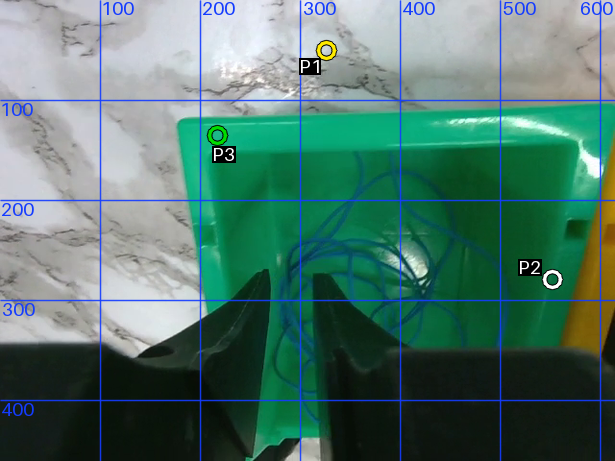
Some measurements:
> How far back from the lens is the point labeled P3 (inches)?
4.2
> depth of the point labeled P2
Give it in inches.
4.5
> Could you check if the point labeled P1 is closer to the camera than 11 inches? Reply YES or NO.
YES
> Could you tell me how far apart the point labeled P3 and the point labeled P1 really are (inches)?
3.5
